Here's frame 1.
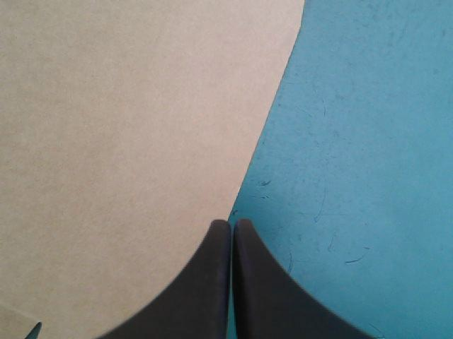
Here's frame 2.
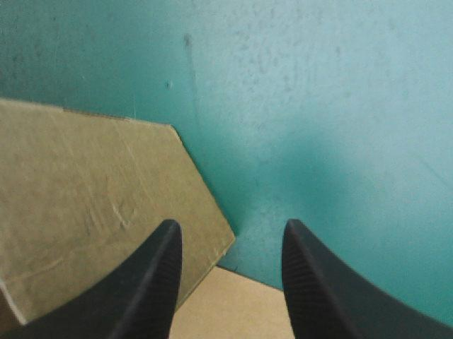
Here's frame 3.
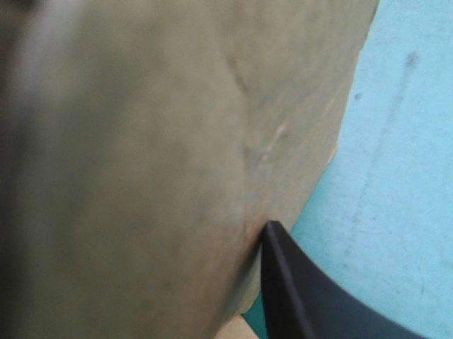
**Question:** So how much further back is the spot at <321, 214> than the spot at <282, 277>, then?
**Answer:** Along the depth axis, the spot at <321, 214> lies beyond the spot at <282, 277> by 0.099 m.

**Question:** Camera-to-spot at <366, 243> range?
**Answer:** Along the camera's viewing axis, the spot at <366, 243> is 0.175 m out.

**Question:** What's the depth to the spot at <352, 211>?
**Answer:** The spot at <352, 211> is at a depth of 0.181 m.

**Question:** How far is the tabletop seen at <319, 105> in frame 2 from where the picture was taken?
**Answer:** The estimated depth of the tabletop seen at <319, 105> in frame 2 from the camera is 0.246 m.

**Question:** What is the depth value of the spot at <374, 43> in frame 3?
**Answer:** The camera sees the spot at <374, 43> in frame 3 at a depth of 0.210 m.

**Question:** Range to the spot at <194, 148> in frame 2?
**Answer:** The distance between the lens and the spot at <194, 148> in frame 2 is 0.269 m.

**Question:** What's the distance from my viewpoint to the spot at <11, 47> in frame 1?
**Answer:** Along the camera's viewing axis, the spot at <11, 47> in frame 1 is 0.269 m out.

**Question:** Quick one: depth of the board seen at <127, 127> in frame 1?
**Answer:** Looking through the camera, the board seen at <127, 127> in frame 1 is about 0.262 m away.

